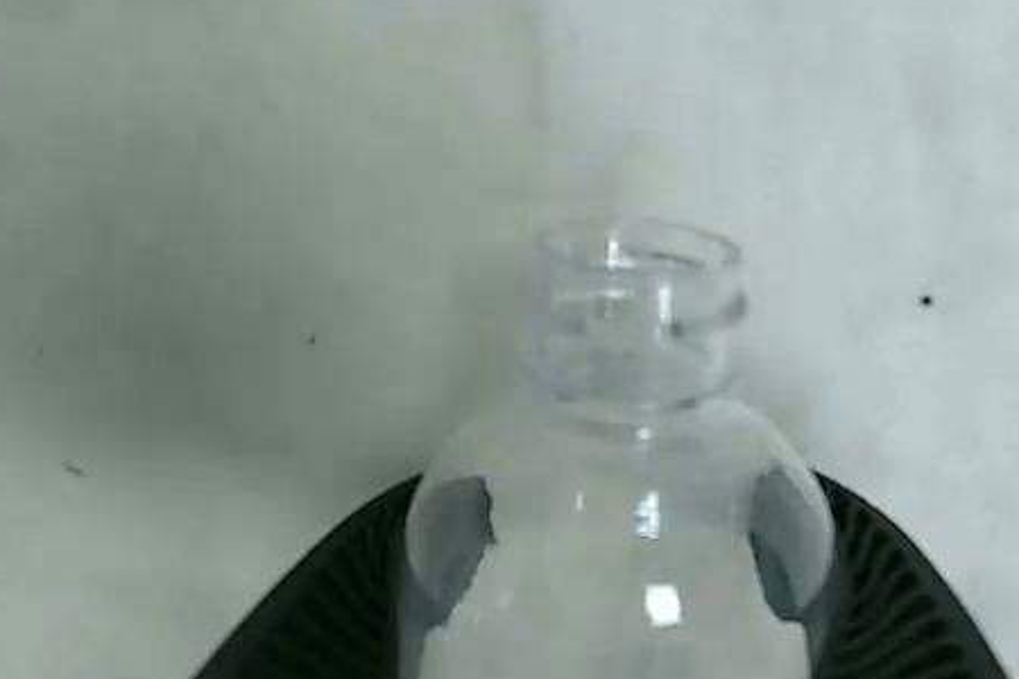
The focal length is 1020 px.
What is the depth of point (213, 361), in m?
0.122
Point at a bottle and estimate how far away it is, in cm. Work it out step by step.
Position in the image: (619, 535)
Endpoints: (410, 576), (827, 576)
Size in pixels = 827 - 410 = 417 px
Physical size ≈ 4.7 cm
Distance from the camera = focal length * physical size / size in pixels = 1020 * 4.7 / 417 = 11.5 cm
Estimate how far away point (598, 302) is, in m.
0.114
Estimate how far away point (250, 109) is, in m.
0.109
